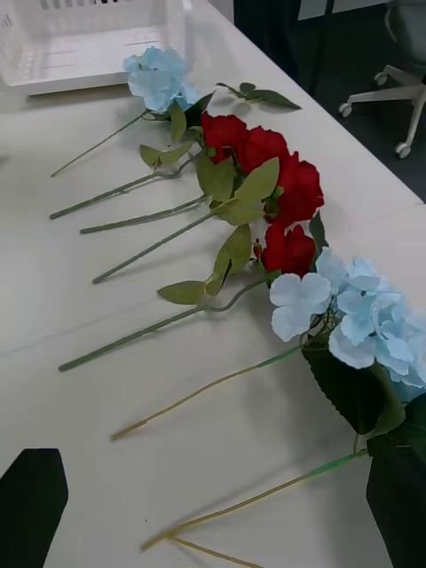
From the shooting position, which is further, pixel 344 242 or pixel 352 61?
pixel 352 61

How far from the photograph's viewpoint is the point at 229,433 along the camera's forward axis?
0.334 m

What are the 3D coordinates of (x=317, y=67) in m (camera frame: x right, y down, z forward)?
(0.549, -1.099, 1.744)

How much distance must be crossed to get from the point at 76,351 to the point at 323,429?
0.880 ft

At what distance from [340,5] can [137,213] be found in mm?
2808

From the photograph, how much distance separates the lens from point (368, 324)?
0.268 m

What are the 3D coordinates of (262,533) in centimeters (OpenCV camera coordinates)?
(4.5, 21.0, 29.1)

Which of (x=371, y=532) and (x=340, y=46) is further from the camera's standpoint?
(x=340, y=46)

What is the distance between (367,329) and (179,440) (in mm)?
199

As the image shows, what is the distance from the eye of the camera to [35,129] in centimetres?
60.8

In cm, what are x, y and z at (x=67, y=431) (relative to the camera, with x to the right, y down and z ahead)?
(-13.8, 14.3, 33.8)

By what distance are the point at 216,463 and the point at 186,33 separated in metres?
0.677

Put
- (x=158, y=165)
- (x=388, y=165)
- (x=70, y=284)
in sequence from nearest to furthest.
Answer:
(x=70, y=284) → (x=158, y=165) → (x=388, y=165)

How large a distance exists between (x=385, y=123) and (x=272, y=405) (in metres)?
1.898

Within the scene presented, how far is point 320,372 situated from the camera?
1.027 feet

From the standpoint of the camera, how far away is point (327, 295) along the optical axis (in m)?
0.288

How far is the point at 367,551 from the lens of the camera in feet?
0.928

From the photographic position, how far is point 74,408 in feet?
1.148

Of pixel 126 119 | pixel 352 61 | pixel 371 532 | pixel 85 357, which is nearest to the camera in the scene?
pixel 371 532

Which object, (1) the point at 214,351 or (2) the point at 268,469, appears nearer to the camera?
(2) the point at 268,469

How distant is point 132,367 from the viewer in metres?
0.371

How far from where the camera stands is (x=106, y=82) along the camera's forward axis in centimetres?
63.5

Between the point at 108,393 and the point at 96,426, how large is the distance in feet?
0.108
